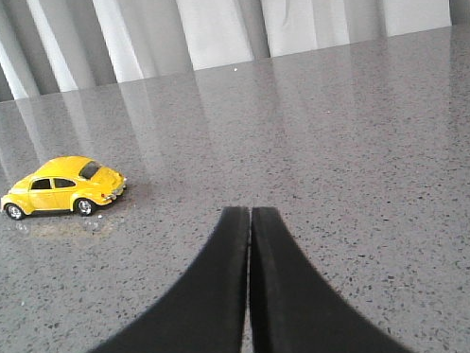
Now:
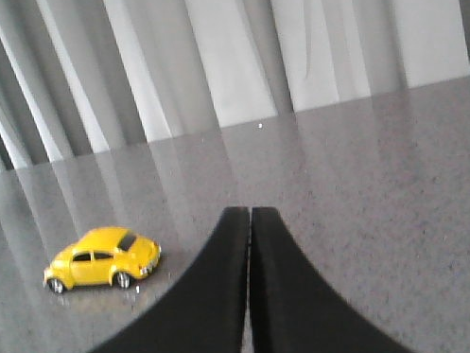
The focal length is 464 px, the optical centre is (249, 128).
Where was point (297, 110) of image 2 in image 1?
[274, 55]
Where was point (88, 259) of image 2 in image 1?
[48, 187]
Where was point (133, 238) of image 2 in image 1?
[97, 167]
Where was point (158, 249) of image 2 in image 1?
[123, 179]
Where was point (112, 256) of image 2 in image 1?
[73, 184]
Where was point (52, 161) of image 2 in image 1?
[16, 98]
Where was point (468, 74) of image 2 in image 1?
[448, 24]
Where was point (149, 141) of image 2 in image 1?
[120, 82]
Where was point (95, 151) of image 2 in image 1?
[63, 90]
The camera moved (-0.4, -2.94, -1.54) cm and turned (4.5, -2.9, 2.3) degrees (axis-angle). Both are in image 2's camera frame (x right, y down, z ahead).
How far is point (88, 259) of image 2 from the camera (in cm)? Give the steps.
Same point in image 1: (48, 187)
Lens distortion: small
Without the rotation = (48, 187) rotated by (-4.5, 2.9, -2.3) degrees = (76, 230)
Parallax in y = 230 - 259 = -29 px
Pixels from centre = 230 - 128 = 102 px
Depth = (focal length * move down - pixels from centre * move ahead) / parallax = (464 * (-2.94) - 102 * (-1.54)) / (-29) = (-1364.16 - (-157.08)) / (-29) = -1207.08 / (-29) = 41.6 cm
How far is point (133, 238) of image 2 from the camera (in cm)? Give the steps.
Same point in image 1: (97, 167)
Lens distortion: small
Without the rotation = (97, 167) rotated by (-4.5, 2.9, -2.3) degrees = (124, 209)
Parallax in y = 209 - 238 = -29 px
Pixels from centre = 209 - 128 = 81 px
Depth = (focal length * move down - pixels from centre * move ahead) / parallax = (464 * (-2.94) - 81 * (-1.54)) / (-29) = (-1364.16 - (-124.74)) / (-29) = -1239.42 / (-29) = 42.7 cm
